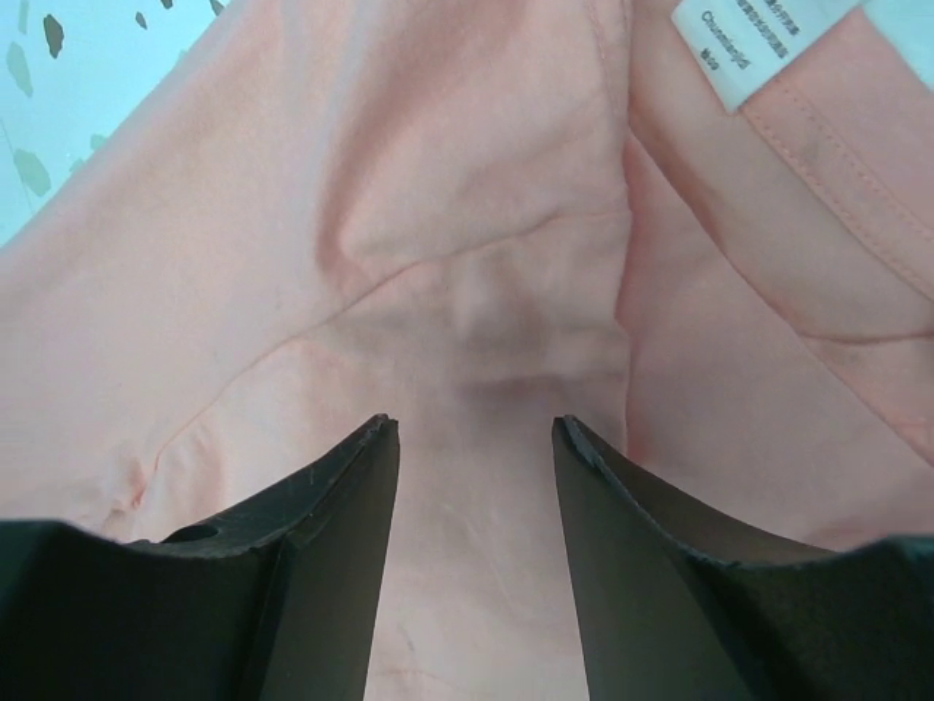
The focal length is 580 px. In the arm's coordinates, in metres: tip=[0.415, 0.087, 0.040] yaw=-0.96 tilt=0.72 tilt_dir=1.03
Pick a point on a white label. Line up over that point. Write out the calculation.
White label: at (740, 40)
Going straight down, the gripper lands at: (492, 410)
Gap right in the picture: about 0.056 m
Gap up in the picture: about 0.092 m
Picture right, in the arm's axes = (cos(yaw), sin(yaw)) = (cos(-0.96), sin(-0.96)) = (0.574, -0.819)
Picture up, in the arm's axes = (-sin(yaw), cos(yaw)) = (0.819, 0.574)
Move = gap right * picture right + gap up * picture up = 0.056 * (0.574, -0.819) + 0.092 * (0.819, 0.574) = (0.107, 0.007) m
New position = tip + move = (0.415, 0.087) + (0.107, 0.007) = (0.522, 0.094) m
Distance to move = sqrt(0.107^2 + 0.007^2) = 0.107 m
Lined up already (within 0.02 m)? 0.107 >= 0.02, so no
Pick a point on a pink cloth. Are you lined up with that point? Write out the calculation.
Pink cloth: at (475, 219)
Going straight down, the gripper lands at: (492, 410)
Gap right in the picture: about -0.005 m
Gap up in the picture: about 0.052 m
Picture right, in the arm's axes = (cos(yaw), sin(yaw)) = (cos(-0.96), sin(-0.96)) = (0.574, -0.819)
Picture up, in the arm's axes = (-sin(yaw), cos(yaw)) = (0.819, 0.574)
Move = gap right * picture right + gap up * picture up = -0.005 * (0.574, -0.819) + 0.052 * (0.819, 0.574) = (0.040, 0.034) m
New position = tip + move = (0.415, 0.087) + (0.040, 0.034) = (0.455, 0.121) m
Distance to move = sqrt(0.040^2 + 0.034^2) = 0.052 m
Lined up (within 0.02 m)? 0.052 >= 0.02, so no
